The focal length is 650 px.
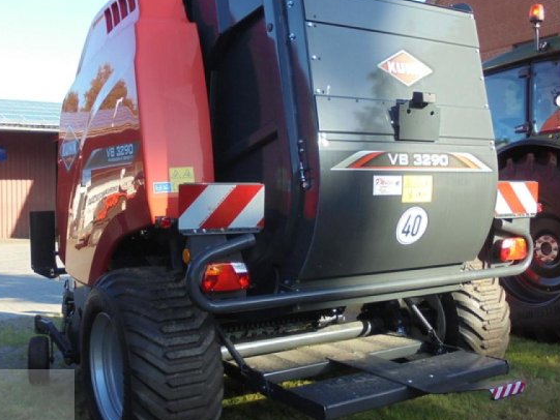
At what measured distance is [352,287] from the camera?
3.22 meters

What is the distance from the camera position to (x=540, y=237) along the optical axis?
18.4 ft

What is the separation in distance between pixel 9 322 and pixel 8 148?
11636mm

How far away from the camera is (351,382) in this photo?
3156mm

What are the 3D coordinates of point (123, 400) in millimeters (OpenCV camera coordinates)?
(-715, 873, 2968)

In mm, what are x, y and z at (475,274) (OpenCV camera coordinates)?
(1067, 352, 3603)

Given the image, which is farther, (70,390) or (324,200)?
(70,390)

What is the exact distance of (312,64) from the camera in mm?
2985

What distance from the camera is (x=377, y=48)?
3.23 metres

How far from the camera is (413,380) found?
10.3ft

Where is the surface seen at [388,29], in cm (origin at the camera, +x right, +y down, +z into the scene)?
(55, -91, 328)

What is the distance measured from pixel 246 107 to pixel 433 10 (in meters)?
1.12

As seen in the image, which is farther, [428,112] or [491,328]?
[491,328]

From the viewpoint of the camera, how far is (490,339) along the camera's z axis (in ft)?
13.1

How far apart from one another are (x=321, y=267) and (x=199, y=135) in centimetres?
91

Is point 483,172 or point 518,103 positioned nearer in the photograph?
point 483,172

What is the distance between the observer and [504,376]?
11.5 ft

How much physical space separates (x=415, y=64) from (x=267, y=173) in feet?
3.12

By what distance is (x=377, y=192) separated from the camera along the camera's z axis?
3115 mm

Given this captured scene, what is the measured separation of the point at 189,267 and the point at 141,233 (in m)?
0.72

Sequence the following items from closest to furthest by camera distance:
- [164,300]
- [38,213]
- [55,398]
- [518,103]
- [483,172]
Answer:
[164,300], [483,172], [55,398], [38,213], [518,103]

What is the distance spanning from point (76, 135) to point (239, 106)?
1.40 metres

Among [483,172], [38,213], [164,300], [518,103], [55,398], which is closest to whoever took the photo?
[164,300]
